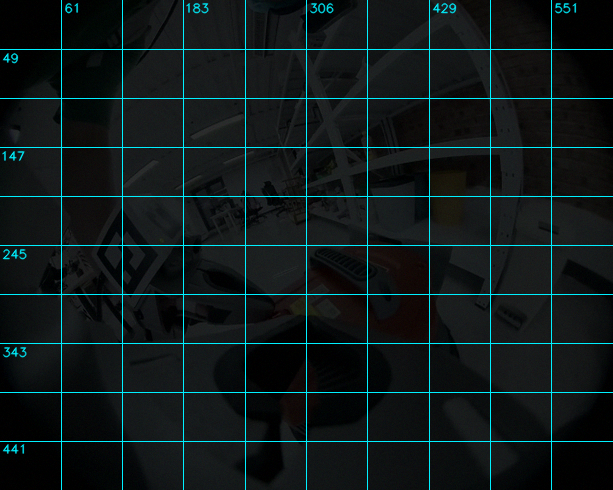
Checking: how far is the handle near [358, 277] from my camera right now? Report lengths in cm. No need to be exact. 14
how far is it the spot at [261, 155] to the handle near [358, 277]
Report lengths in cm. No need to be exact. 685
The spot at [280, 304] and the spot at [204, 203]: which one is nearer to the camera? spot at [280, 304]
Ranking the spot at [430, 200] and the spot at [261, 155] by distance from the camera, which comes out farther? spot at [261, 155]
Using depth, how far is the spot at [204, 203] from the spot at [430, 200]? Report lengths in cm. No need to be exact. 758
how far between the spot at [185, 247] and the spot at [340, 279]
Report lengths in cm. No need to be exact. 19
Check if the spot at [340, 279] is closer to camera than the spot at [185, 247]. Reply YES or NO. NO
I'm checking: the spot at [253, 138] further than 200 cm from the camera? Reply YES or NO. YES
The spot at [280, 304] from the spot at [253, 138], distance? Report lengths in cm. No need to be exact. 566
